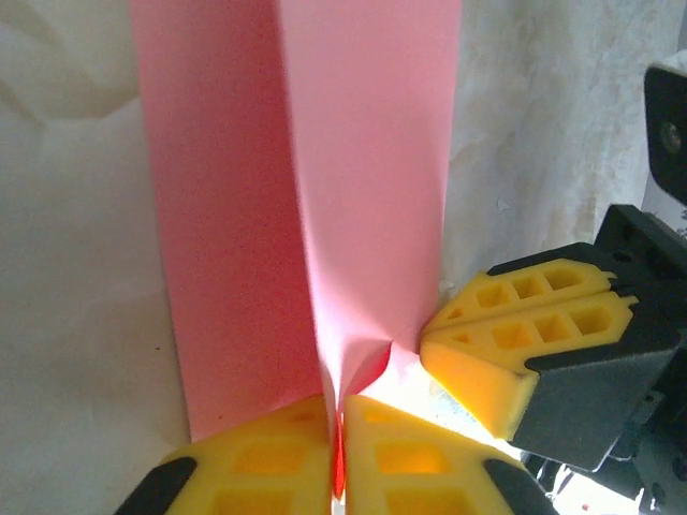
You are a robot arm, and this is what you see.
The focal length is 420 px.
Relative to the camera, is the surface at (188, 214) farther off than the surface at (455, 175)? True or false?
False
In this image, which is closer: the surface at (330, 34) or the surface at (457, 70)?
surface at (330, 34)
Order the surface at (337, 285) and the surface at (437, 166) by distance to the camera: which is closest?
surface at (337, 285)
what is distance of the paper at (311, 193) to the camera
Report lengths in inches. Roughly is fine. Leave out the unit.
4
Depth reading at the surface at (253, 217)? Report lengths in inches. Roughly is fine. Leave out the unit.
3
how far the paper at (311, 193) from the surface at (188, 214)
Report lengths in inches. Roughly is fine. Leave out the unit.
1
How much distance lies between the surface at (457, 70) and the surface at (253, 217), point to point? Report lengths in inches. Roughly is fine. Leave out the unit.
4
Distance, the surface at (437, 166) to the surface at (337, 285)? Report lengths in inches. Roughly is fine. Leave out the unit.
2
